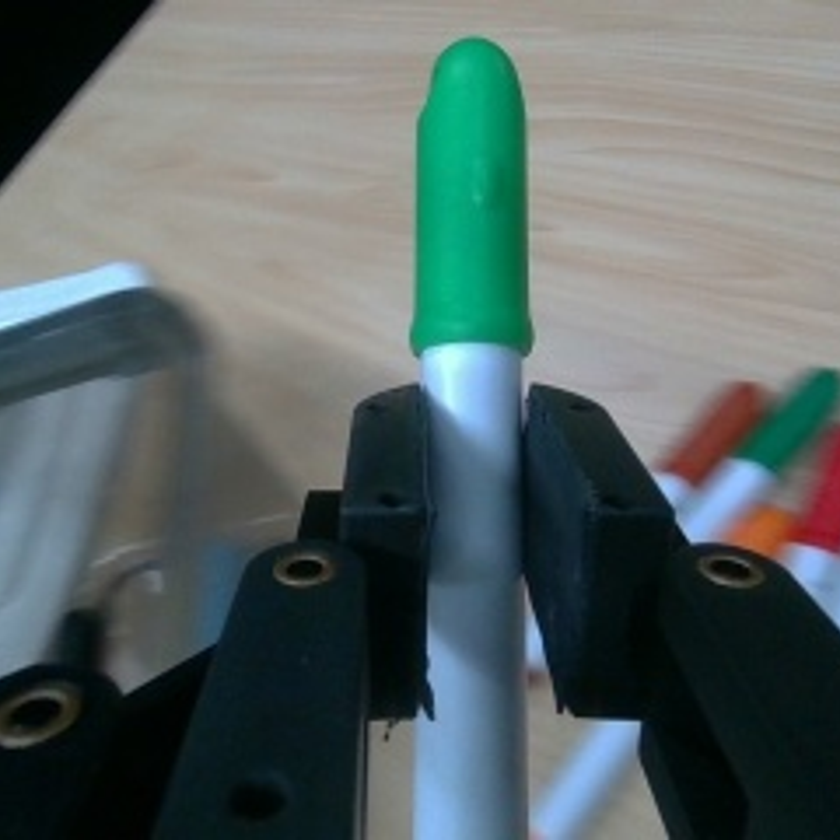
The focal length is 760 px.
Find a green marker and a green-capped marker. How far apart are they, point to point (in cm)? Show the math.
Green marker: pixel (747, 474), depth ~ 25.1 cm
Green-capped marker: pixel (474, 134), depth ~ 10.7 cm
Offset across the image ~ 12.0 cm
Depth offset = 25.1 - 10.7 = 14.4 cm
Total distance = sqrt(offset across the image**2 + depth offset**2) = sqrt(12.0**2 + 14.4**2) = 18.7 cm
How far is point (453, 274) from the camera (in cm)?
10.3
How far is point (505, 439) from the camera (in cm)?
9.8
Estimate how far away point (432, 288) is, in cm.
10.5
